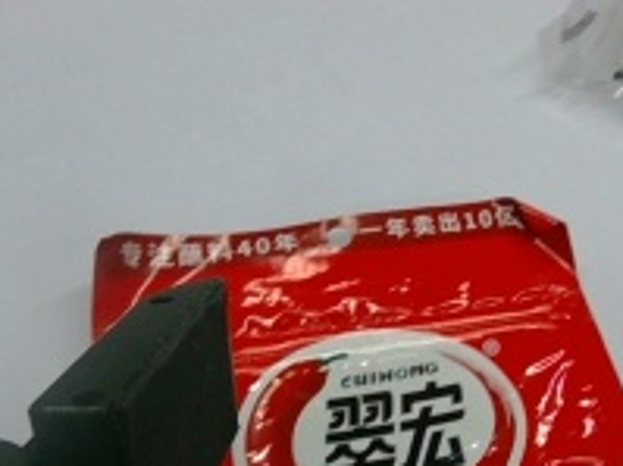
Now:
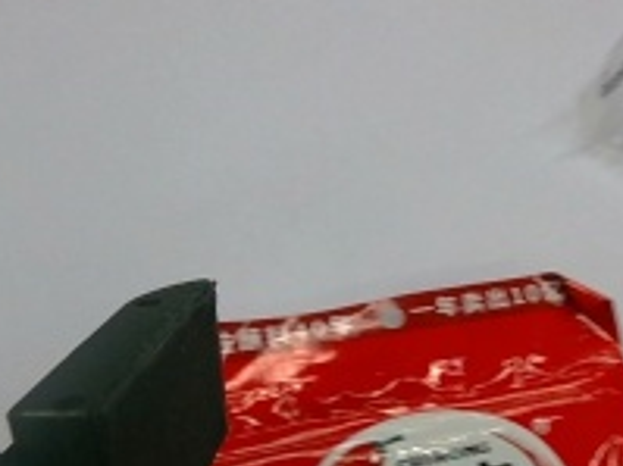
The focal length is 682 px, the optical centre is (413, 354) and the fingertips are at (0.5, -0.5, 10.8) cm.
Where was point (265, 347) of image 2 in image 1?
[205, 263]
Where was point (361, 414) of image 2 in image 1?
[303, 332]
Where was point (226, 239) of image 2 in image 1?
[175, 163]
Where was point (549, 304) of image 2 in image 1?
[503, 230]
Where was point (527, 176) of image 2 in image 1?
[486, 112]
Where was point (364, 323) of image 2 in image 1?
[310, 242]
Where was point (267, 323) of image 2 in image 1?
[208, 239]
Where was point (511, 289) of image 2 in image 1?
[464, 213]
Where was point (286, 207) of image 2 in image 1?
[236, 133]
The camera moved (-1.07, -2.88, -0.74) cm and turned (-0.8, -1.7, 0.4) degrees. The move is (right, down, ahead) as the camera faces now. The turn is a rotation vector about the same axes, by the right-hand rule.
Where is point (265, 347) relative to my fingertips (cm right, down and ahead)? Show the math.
In image 1: (205, 263)
Lens distortion: small
Corrected for the turn = (205, 263) rotated by (0.8, 1.7, -0.4) degrees = (226, 255)
Shift in y = 255 − 347 = -92 px
Pixels from centre = 255 − 354 = -99 px
Depth = (focal length × move down − pixels from centre × move ahead) ÷ shift = (682 × (-2.88) − (-99) × (-0.74)) ÷ (-92) = (-1964.16 − 73.26) ÷ (-92) = -2037.42 ÷ (-92) = 22.1 cm
Right of the camera = (x − centre x) × depth ÷ focal length = (265 − 413) × 22.1 ÷ 682 = -4.8 cm
Down from the camera = (y − centre y) × depth ÷ focal length = (347 − 354) × 22.1 ÷ 682 = -0.2 cm
Offset = (right, down, depth) − fingertips = (-4.8, -0.2, 22.1) − (0.5, -0.5, 10.8) = (-5.3, 0.3, 11.3) cm
Between the fingers? no
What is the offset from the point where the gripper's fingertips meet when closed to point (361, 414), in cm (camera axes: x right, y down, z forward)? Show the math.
In image 1: (303, 332)
Lens distortion: small
Corrected for the turn = (303, 332) rotated by (0.8, 1.7, -0.4) degrees = (323, 323)
Shift in y = 323 − 414 = -91 px
Pixels from centre = 323 − 354 = -31 px
Depth = (focal length × move down − pixels from centre × move ahead) ÷ shift = (682 × (-2.88) − (-31) × (-0.74)) ÷ (-91) = (-1964.16 − 22.94) ÷ (-91) = -1987.1 ÷ (-91) = 21.8 cm
Right of the camera = (x − centre x) × depth ÷ focal length = (361 − 413) × 21.8 ÷ 682 = -1.7 cm
Down from the camera = (y − centre y) × depth ÷ focal length = (414 − 354) × 21.8 ÷ 682 = 1.9 cm
Offset = (right, down, depth) − fingertips = (-1.7, 1.9, 21.8) − (0.5, -0.5, 10.8) = (-2.2, 2.4, 11.0) cm
Between the fingers? no
